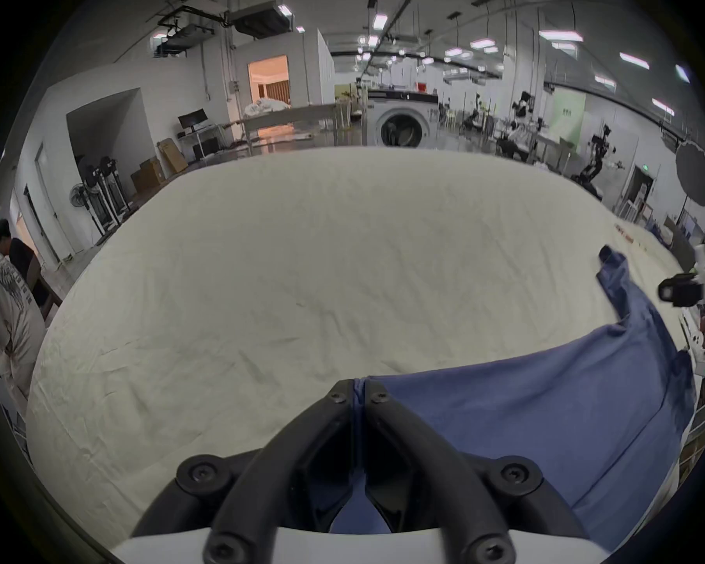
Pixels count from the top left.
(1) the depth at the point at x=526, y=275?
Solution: 24.6 centimetres
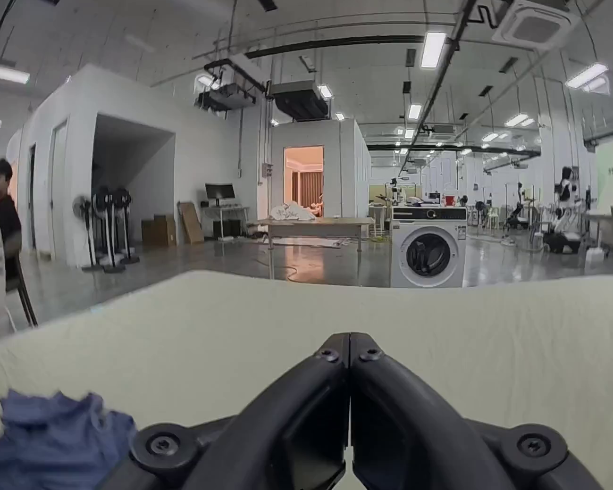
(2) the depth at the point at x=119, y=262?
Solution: 343.0 centimetres
